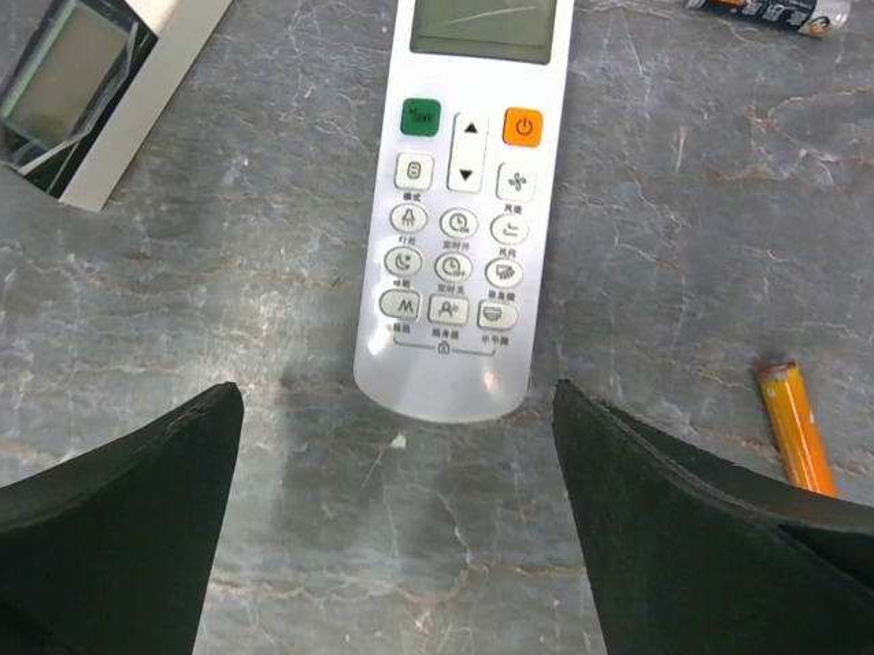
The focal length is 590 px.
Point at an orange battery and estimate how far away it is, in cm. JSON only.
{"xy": [781, 380], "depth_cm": 16.2}
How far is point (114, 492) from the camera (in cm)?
8.3
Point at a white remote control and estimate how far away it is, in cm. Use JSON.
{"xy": [478, 45], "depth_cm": 15.2}
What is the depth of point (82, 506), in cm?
7.6
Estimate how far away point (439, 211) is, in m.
0.15
